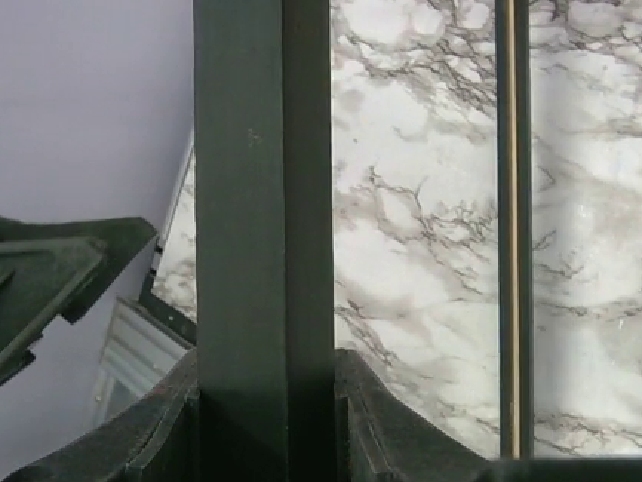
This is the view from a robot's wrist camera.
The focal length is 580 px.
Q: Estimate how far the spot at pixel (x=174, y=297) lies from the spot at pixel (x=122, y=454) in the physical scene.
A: Approximately 61 cm
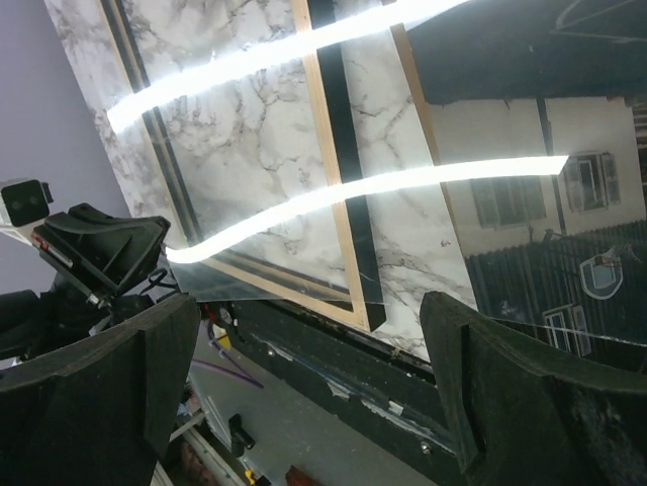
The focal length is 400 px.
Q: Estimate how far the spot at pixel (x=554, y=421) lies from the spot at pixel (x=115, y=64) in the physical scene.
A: Approximately 61 cm
